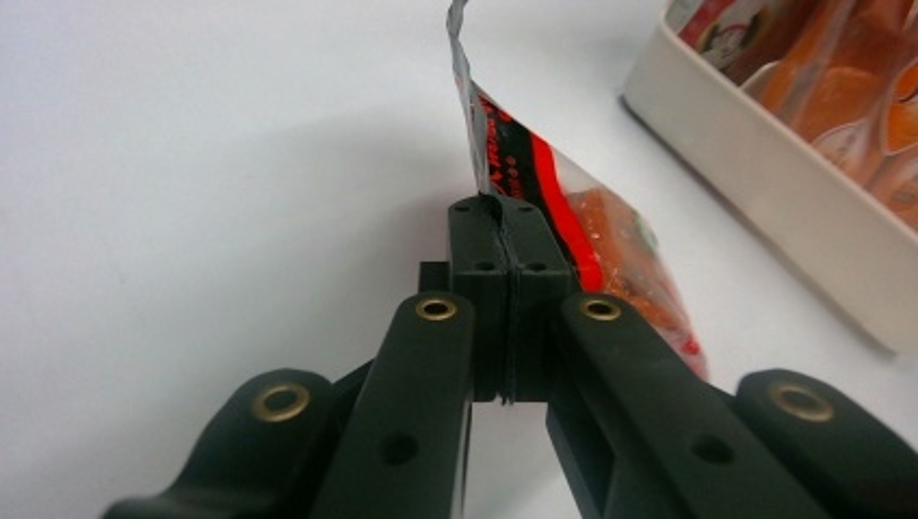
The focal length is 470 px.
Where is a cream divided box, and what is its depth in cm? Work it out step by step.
Position in the image: (836, 232)
Edge pixels: (756, 223), (815, 154)
Size in the image = sqrt((815 - 756)^2 + (223 - 154)^2) = 91 px
True size ≈ 4.4 cm
Depth = focal length * true size / size in the image = 470 * 4.4 / 91 = 22.7 cm
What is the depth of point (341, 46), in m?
0.227
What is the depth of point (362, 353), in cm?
14.2
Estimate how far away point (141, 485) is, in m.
0.105
